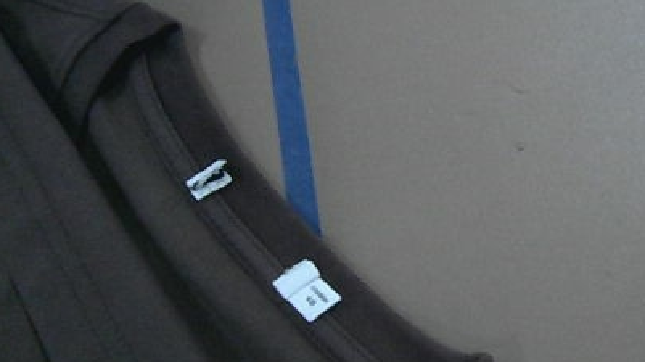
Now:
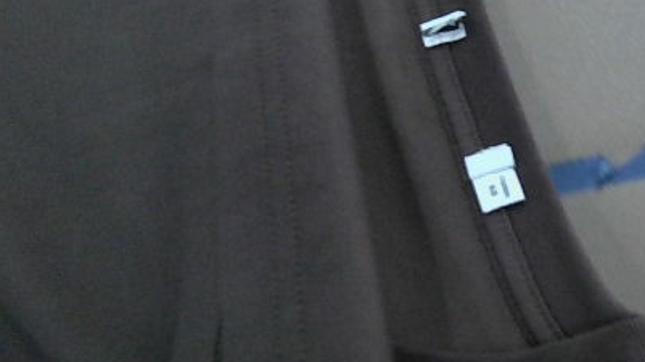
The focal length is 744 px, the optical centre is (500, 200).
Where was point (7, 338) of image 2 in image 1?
out of view
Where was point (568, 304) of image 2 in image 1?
moved
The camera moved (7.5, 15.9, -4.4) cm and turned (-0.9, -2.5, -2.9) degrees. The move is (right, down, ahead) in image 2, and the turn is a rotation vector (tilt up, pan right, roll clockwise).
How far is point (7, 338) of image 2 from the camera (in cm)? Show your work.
Same point in image 1: out of view, so can't triangulate
Estimated depth: about 21.5 cm
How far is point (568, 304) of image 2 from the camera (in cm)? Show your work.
Same point in image 1: it moved, so can't triangulate
Estimated depth: about 19.0 cm
